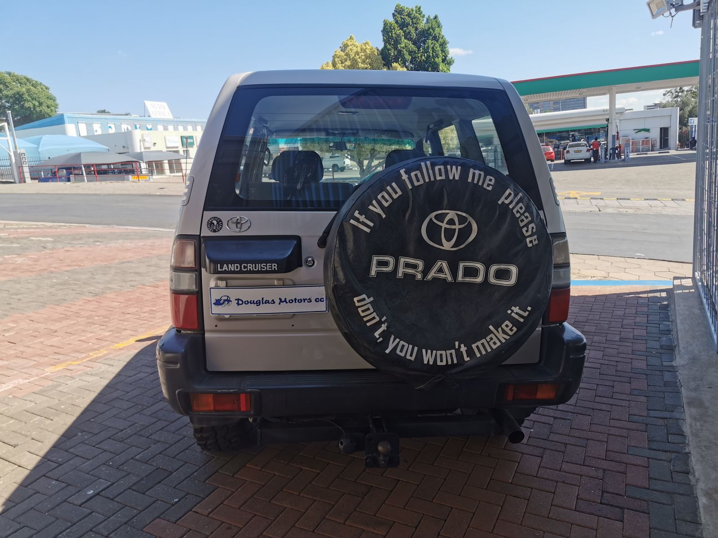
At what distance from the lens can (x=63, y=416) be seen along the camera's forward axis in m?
3.92

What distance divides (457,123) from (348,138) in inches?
22.0

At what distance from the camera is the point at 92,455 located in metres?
3.37

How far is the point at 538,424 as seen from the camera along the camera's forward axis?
11.9 feet

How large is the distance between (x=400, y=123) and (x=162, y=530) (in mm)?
2255

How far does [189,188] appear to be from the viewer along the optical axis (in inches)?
99.5

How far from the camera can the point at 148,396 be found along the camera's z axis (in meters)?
4.20

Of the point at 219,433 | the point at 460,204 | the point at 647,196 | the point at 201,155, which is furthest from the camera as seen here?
the point at 647,196

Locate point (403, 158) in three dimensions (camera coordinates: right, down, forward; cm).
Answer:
(23, -56, 287)

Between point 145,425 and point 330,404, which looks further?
point 145,425

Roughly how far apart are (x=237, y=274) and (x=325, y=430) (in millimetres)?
844

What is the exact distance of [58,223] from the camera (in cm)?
1655

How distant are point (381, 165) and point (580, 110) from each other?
5024 cm

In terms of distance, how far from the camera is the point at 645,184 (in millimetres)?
21875

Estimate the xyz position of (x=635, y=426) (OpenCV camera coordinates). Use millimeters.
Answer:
(1731, 986, 3543)

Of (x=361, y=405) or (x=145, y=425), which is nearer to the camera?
(x=361, y=405)

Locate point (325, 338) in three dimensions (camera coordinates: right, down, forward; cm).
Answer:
(-15, 31, 254)

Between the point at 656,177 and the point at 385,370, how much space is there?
25.8 meters

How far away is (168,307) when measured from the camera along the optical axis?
6730mm

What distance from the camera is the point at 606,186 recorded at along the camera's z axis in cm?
2203

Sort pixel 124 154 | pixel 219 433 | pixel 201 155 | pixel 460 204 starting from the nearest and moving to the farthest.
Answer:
1. pixel 460 204
2. pixel 201 155
3. pixel 219 433
4. pixel 124 154

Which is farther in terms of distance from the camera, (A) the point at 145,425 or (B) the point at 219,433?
(A) the point at 145,425

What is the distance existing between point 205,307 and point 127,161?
135 ft
